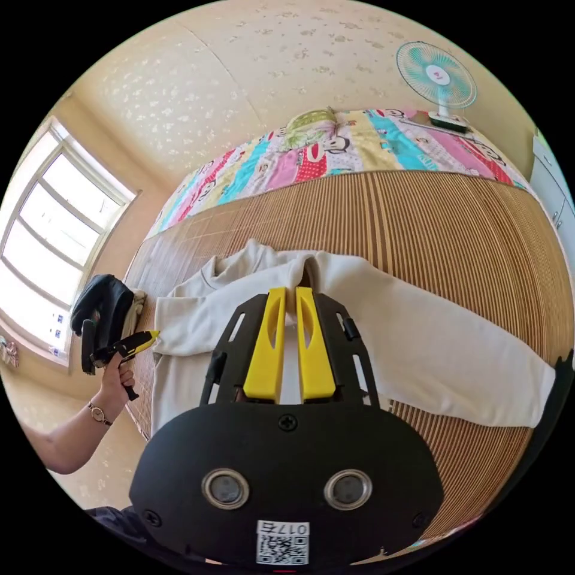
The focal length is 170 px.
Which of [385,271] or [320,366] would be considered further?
[385,271]

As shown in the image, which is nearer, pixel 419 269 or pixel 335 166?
pixel 419 269

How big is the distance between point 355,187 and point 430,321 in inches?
12.19

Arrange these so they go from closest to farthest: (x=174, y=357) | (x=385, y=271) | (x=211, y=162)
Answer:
(x=385, y=271) → (x=174, y=357) → (x=211, y=162)

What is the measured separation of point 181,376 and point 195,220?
1.890 feet

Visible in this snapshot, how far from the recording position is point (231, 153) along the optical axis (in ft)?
2.910

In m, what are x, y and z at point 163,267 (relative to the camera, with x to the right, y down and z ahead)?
(-0.499, -0.104, 0.559)

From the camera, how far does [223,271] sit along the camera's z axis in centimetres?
35.7

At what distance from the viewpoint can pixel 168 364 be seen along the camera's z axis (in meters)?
0.341

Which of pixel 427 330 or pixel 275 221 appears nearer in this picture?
pixel 427 330

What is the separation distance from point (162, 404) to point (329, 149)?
35.56 inches

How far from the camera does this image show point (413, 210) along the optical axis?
0.775 ft

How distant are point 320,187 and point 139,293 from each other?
0.734 metres

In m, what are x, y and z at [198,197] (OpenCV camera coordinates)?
(-0.462, -0.493, 0.715)

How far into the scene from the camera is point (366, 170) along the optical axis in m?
0.319

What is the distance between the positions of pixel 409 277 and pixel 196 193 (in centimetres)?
104.8

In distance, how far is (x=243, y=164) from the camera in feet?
2.204

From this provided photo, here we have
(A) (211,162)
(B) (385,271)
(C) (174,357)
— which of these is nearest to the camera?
(B) (385,271)

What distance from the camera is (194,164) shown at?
1092 millimetres

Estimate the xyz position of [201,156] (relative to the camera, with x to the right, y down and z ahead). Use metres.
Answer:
(-0.723, -1.147, 1.012)

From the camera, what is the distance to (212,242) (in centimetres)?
45.1

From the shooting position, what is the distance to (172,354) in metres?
0.329

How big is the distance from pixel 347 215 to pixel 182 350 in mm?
439
